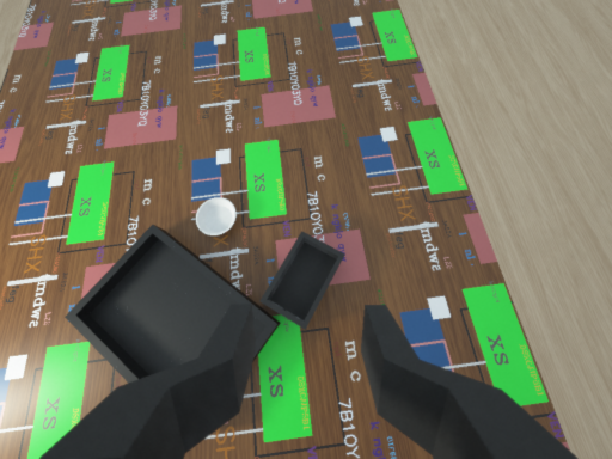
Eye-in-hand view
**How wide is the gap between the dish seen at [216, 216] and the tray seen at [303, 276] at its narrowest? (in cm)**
~8.4 centimeters

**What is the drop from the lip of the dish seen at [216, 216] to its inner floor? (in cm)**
~1.0 centimeters

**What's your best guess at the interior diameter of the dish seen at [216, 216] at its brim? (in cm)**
~4.9 centimeters

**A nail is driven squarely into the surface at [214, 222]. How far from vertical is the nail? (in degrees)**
~1 deg

